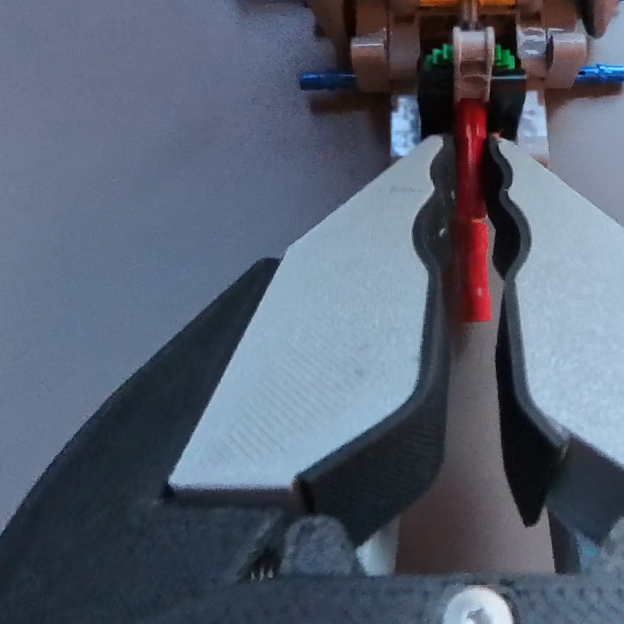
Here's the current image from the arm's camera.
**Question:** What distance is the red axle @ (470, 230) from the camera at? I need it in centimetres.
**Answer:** 13.3 cm.

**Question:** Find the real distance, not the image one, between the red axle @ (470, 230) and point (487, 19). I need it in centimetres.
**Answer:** 5.6 cm.

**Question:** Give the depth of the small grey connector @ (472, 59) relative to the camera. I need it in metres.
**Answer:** 0.121 m.

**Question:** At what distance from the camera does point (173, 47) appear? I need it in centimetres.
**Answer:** 18.1 cm.

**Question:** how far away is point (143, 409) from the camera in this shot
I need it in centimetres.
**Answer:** 8.3 cm.

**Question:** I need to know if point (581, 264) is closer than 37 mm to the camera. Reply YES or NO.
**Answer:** NO.

